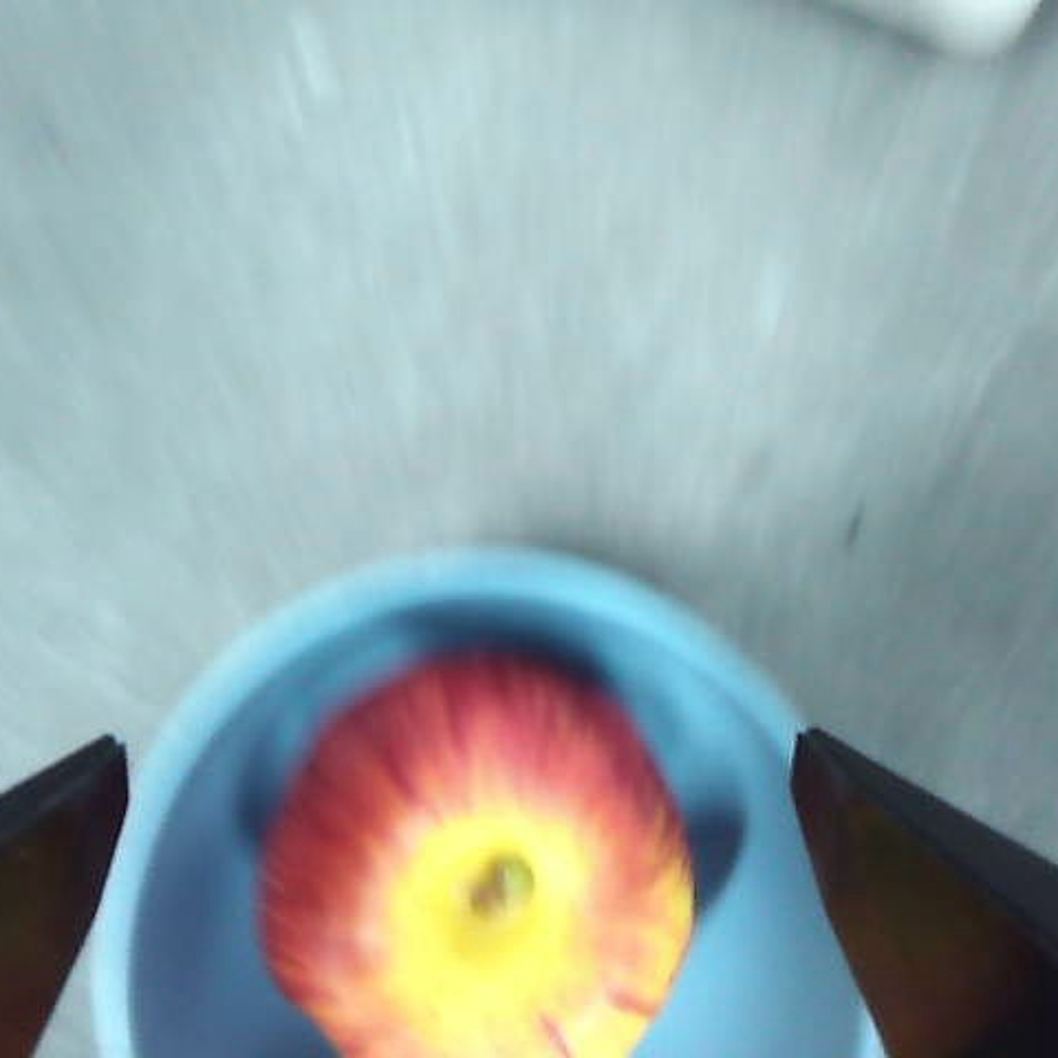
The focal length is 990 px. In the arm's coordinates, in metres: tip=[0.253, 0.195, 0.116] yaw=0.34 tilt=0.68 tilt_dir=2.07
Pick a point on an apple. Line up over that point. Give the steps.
Apple: pixel (479, 869)
Going straight down, the gripper lands at: (486, 776)
Error right in the image ≈ -0.002 m
Error up in the image ≈ -0.013 m
Image right, in the arm's axes = (cos(yaw), sin(yaw)) = (cos(0.34), sin(0.34)) = (0.943, 0.333)
Image up, in the arm's axes = (-sin(yaw), cos(yaw)) = (-0.333, 0.943)
Move = error right × image right + error up × image up = -0.002 × (0.943, 0.333) + (-0.013) × (-0.333, 0.943) = (0.002, -0.013) m
Target = tip + move = (0.253, 0.195) + (0.002, -0.013) = (0.255, 0.182) m
Distance to move = √(0.002² + (-0.013)²) = 0.013 m
Already lined up (within 0.02 m)? 0.013 < 0.02, so yes
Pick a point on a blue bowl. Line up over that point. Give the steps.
Blue bowl: pixel (763, 990)
Going straight down, the gripper lands at: (486, 776)
Error right in the image ≈ 0.045 m
Error up in the image ≈ -0.034 m
Image right, in the arm's axes = (cos(yaw), sin(yaw)) = (cos(0.34), sin(0.34)) = (0.943, 0.333)
Image up, in the arm's axes = (-sin(yaw), cos(yaw)) = (-0.333, 0.943)
Move = error right × image right + error up × image up = 0.045 × (0.943, 0.333) + (-0.034) × (-0.333, 0.943) = (0.054, -0.017) m
Target = tip + move = (0.253, 0.195) + (0.054, -0.017) = (0.307, 0.178) m
Distance to move = √(0.054² + (-0.017)²) = 0.057 m
Already lined up (within 0.02 m)? 0.057 ≥ 0.02, so no
